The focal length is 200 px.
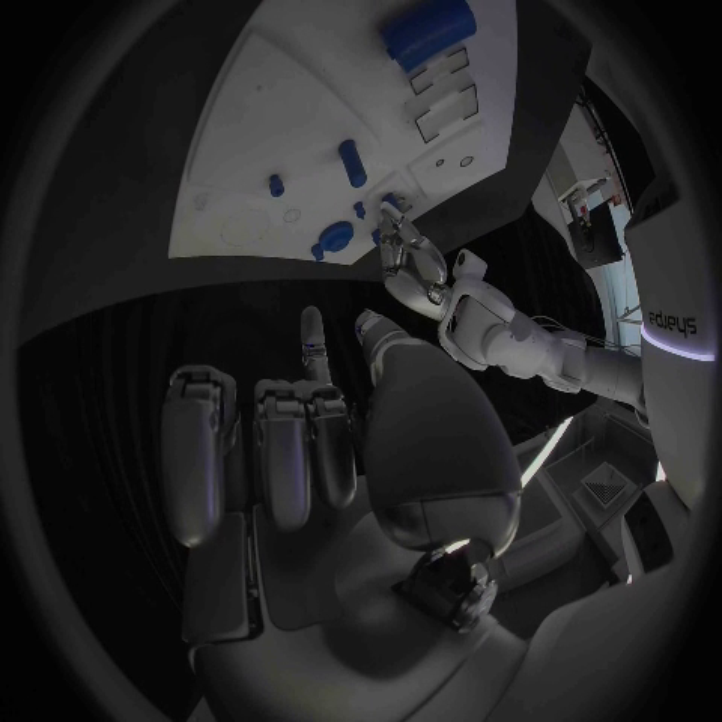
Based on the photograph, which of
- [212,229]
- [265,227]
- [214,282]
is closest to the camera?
[212,229]

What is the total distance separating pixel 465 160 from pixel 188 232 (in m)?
0.365

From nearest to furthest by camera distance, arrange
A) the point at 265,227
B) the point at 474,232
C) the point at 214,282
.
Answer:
the point at 265,227
the point at 214,282
the point at 474,232

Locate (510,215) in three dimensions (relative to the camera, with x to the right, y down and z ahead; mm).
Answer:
(502, -377, 479)

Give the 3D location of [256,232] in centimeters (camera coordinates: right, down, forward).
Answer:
(-13.0, -13.3, 22.4)

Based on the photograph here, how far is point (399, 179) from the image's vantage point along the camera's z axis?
0.234 meters

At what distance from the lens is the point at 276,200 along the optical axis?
192 mm

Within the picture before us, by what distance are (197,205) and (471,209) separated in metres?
0.535

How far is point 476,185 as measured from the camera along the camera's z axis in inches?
11.58

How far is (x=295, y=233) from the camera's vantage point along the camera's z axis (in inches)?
10.60

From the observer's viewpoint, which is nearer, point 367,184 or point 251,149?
point 251,149

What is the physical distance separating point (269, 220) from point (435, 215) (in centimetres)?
34.7

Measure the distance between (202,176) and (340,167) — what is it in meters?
0.132

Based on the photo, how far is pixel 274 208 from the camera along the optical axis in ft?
0.664

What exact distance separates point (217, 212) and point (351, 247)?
0.276 m

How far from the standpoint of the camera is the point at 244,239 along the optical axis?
0.224 metres

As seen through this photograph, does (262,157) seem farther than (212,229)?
No

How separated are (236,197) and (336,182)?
108 mm

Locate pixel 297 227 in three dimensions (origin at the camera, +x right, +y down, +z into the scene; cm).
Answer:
(-8.5, -15.2, 25.8)

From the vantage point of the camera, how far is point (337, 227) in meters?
0.289

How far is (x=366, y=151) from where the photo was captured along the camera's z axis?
0.161 m

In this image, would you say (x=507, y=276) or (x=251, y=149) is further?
(x=507, y=276)

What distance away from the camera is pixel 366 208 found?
0.921 feet
